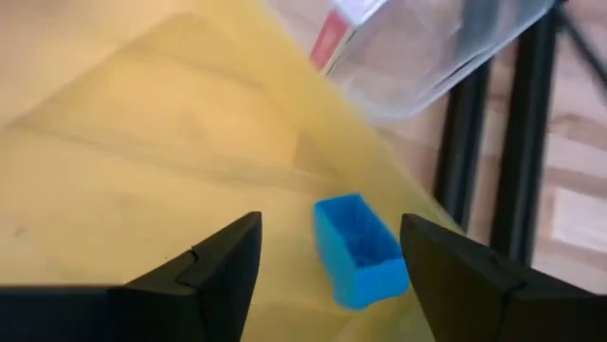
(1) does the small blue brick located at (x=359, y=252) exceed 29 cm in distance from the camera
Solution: no
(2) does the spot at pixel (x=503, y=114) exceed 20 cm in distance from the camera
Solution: yes
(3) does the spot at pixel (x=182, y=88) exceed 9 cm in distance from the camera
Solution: yes
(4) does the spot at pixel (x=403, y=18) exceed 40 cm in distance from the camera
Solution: no
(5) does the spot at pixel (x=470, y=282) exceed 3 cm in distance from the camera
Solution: yes
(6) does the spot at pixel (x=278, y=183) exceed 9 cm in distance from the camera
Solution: yes
